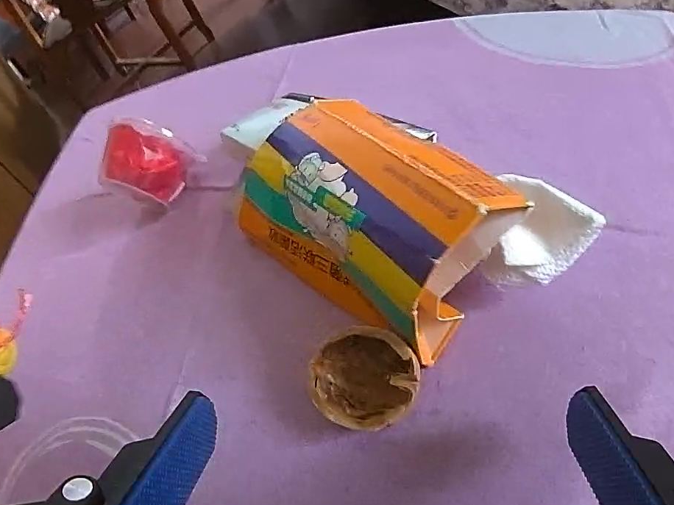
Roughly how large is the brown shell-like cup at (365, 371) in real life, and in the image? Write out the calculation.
True size ≈ 3.1 cm
Edges: (348, 429), (379, 328)
Apparent size = sqrt((379 - 348)^2 + (429 - 328)^2) = 106 px
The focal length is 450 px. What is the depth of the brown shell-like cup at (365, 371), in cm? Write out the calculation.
Distance = focal length * true size / apparent size = 450 * 3.1 / 106 = 13.2 cm
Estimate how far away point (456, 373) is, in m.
0.14
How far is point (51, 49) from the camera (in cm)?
91.0
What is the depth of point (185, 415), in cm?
9.8
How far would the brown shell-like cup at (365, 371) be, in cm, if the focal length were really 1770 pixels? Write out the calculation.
Distance = focal length * true size / apparent size = 1770 * 3.1 / 106 = 51.8 cm
